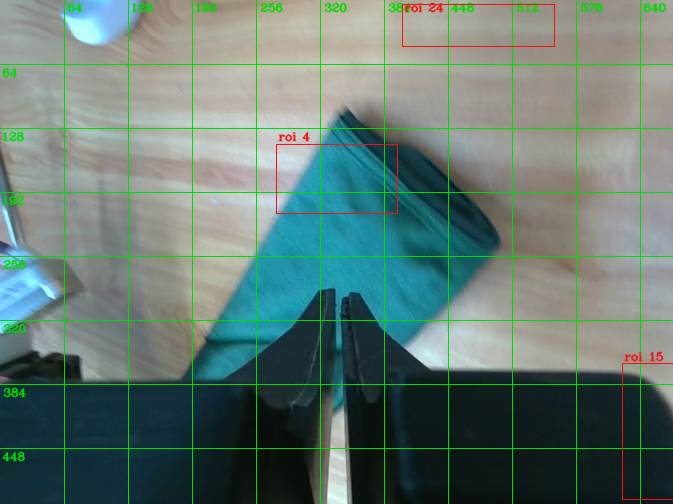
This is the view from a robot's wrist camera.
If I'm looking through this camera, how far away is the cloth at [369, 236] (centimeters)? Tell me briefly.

20.2 centimeters.

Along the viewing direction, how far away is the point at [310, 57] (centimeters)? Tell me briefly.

21.2 centimeters, roughly.

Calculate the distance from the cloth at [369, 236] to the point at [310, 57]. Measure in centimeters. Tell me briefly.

It comes to 8.9 centimeters.

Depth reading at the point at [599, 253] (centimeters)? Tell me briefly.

The camera is 17.0 centimeters from the point at [599, 253].

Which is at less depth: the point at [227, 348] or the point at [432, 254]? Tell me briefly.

It looks like the point at [432, 254] is nearer.

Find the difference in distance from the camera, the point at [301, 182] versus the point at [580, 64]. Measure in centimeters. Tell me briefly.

Around 5.6 centimeters deeper.

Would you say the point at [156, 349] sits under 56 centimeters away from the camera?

yes

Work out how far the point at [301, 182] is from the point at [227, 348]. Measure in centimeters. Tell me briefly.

Looks like 10.7 centimeters.

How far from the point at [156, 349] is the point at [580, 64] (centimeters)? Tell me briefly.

Looks like 29.7 centimeters.

